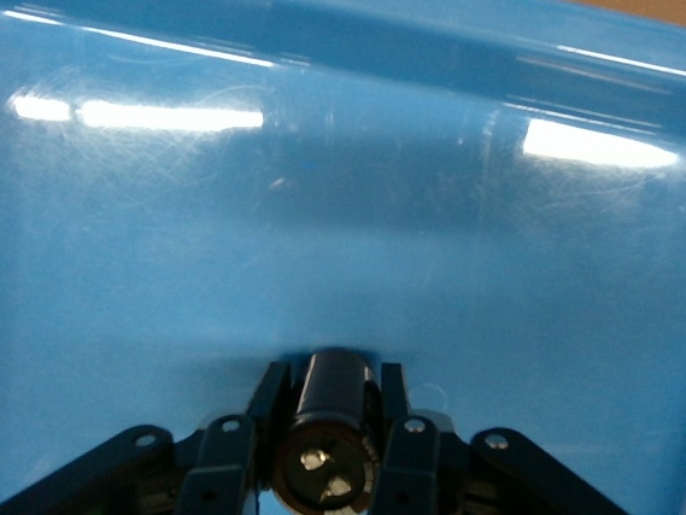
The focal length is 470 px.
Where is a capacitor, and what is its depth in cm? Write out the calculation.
Position in the image: (326, 457)
Edge pixels: (289, 428), (378, 439)
Apparent span = sqrt((378 - 289)**2 + (439 - 428)**2) = 90 px
Actual span ~ 2.3 cm
Depth = focal length * actual span / apparent span = 470 * 2.3 / 90 = 12.0 cm
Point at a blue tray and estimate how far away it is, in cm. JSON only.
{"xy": [256, 152], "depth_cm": 14.9}
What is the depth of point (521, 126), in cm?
15.5
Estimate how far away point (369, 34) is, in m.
0.130
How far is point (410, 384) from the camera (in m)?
0.168
